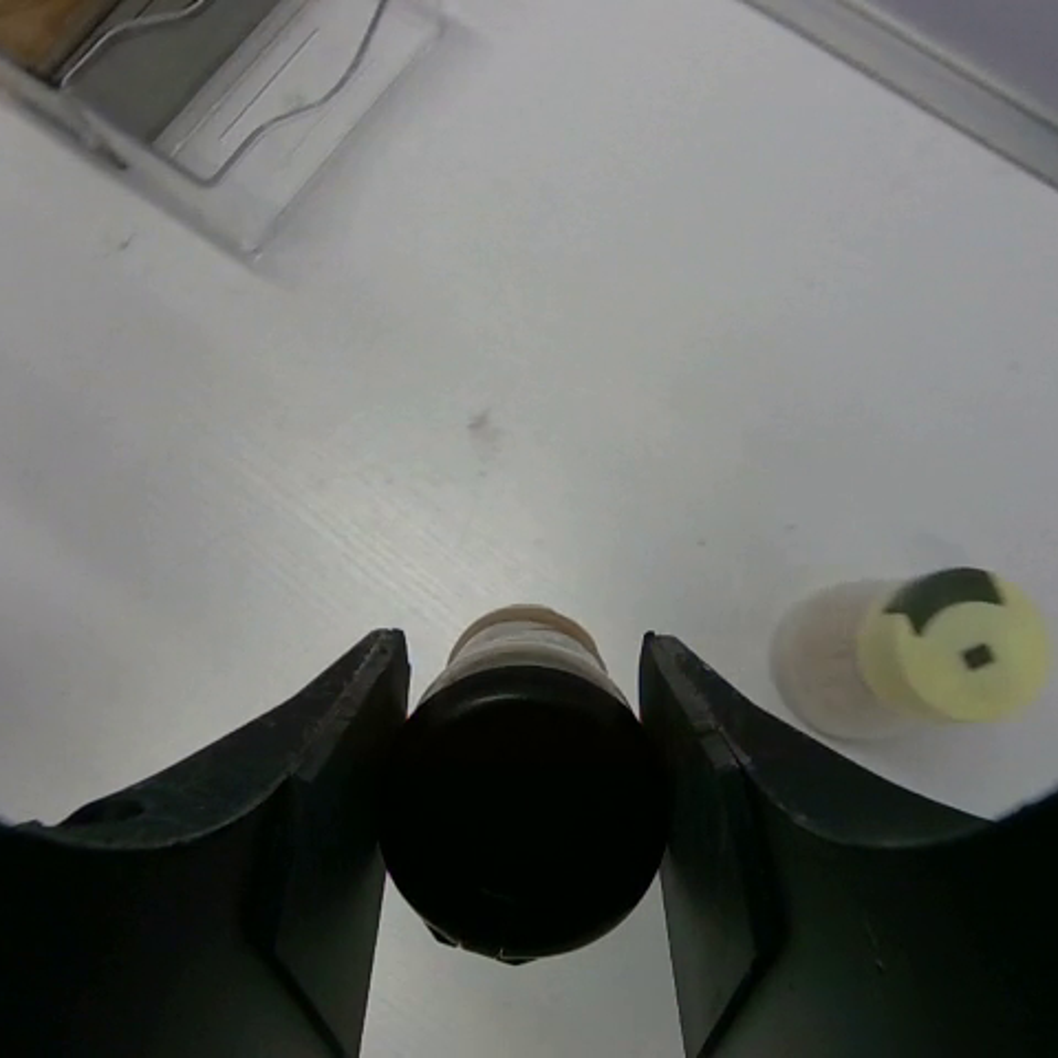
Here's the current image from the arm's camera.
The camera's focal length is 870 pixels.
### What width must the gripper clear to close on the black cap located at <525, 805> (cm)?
3.7 centimeters

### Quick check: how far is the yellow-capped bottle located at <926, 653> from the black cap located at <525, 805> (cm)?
19.0 centimeters

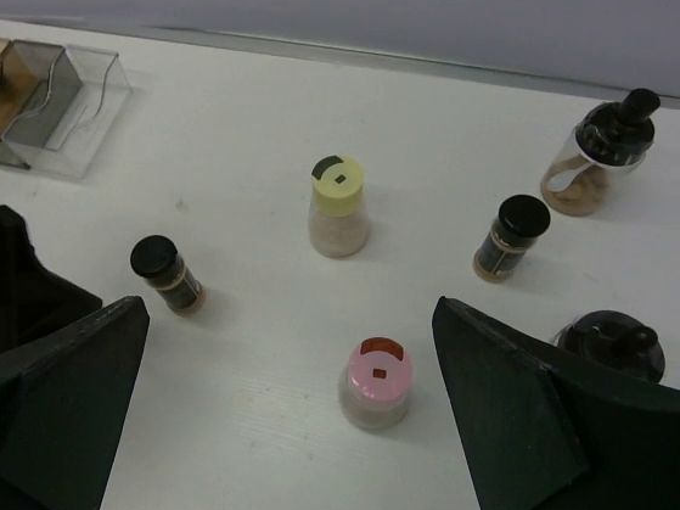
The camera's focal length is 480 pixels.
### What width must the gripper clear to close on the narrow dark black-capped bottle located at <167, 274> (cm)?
3.6 centimeters

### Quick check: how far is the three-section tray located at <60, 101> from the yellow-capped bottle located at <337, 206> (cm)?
42.5 centimeters

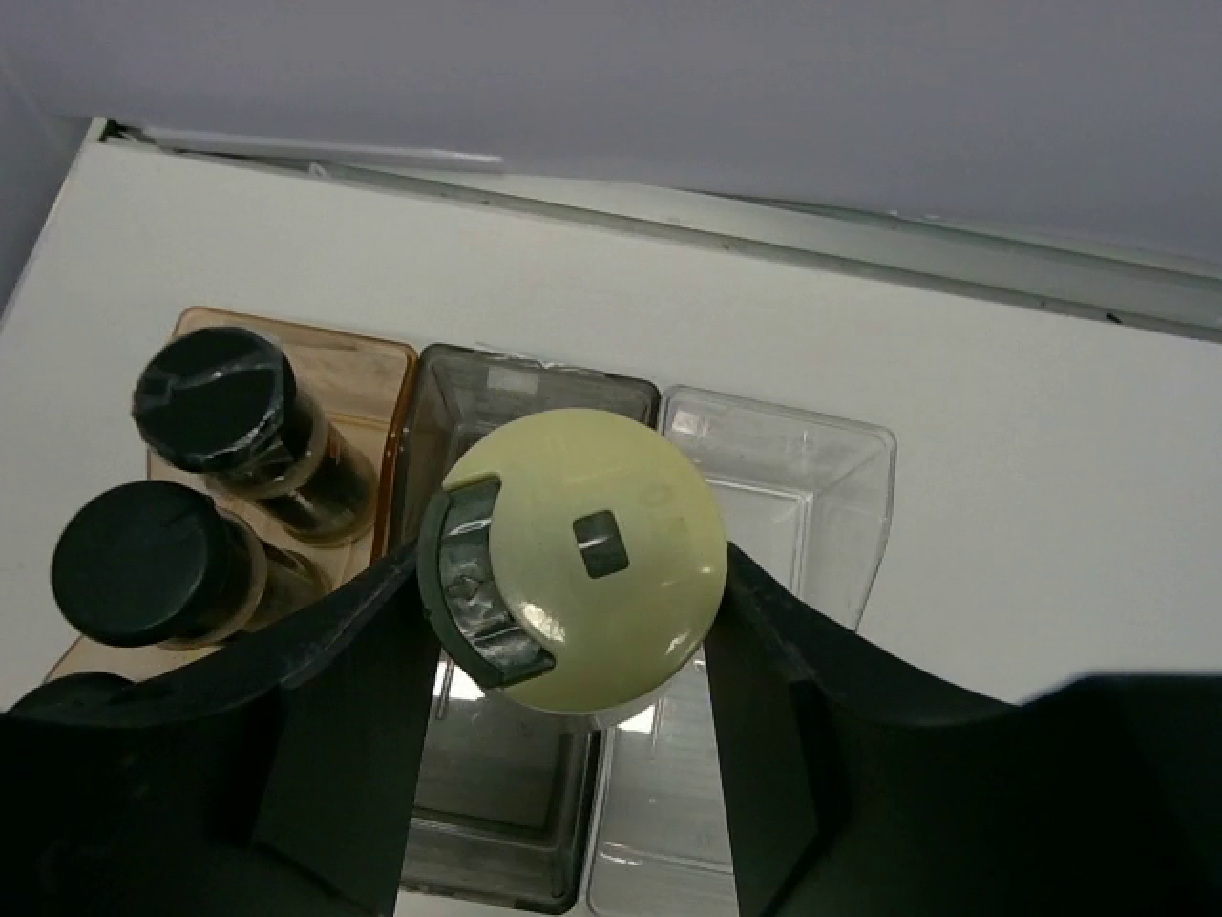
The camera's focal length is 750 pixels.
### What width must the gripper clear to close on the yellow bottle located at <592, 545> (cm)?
4.7 centimeters

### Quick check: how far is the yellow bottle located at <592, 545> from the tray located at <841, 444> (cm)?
22.8 centimeters

